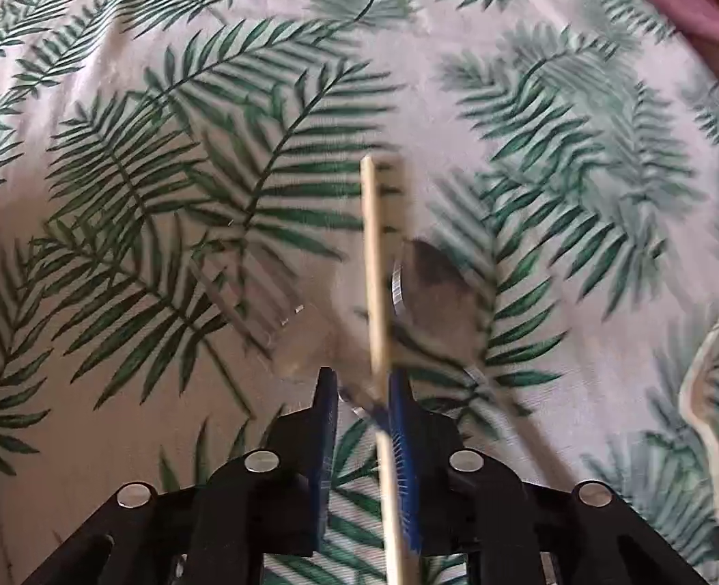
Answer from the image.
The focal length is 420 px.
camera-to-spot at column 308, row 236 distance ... 15.8 cm
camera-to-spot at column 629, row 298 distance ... 16.2 cm
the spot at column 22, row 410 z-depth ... 12.3 cm
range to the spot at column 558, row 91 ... 20.3 cm
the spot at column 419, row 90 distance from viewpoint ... 19.0 cm
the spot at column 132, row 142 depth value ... 16.7 cm
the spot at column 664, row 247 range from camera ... 17.4 cm
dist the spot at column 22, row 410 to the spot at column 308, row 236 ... 14.0 cm
